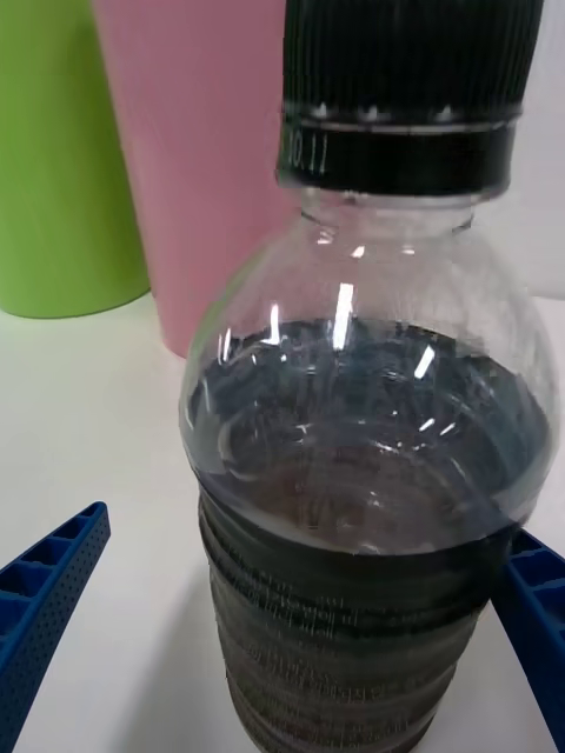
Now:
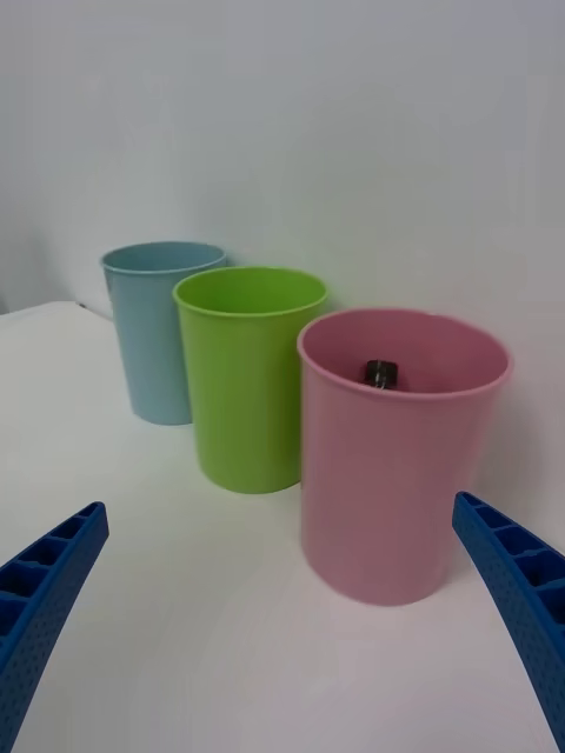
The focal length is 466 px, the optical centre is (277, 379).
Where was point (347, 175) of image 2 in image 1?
out of view
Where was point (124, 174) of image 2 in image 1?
out of view
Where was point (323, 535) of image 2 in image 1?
[185, 290]
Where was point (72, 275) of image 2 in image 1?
out of view
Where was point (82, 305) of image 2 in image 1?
out of view
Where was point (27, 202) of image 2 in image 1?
out of view
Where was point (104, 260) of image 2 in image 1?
out of view
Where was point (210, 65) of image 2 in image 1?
out of view
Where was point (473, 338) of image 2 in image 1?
out of view
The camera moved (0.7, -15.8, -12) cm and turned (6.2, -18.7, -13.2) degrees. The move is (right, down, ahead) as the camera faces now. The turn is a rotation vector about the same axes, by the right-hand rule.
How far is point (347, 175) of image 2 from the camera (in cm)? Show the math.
Same point in image 1: out of view, so can't triangulate
Estimated depth ≈ 48.0 cm
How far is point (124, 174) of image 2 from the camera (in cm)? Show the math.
Same point in image 1: out of view, so can't triangulate
Estimated depth ≈ 75.9 cm
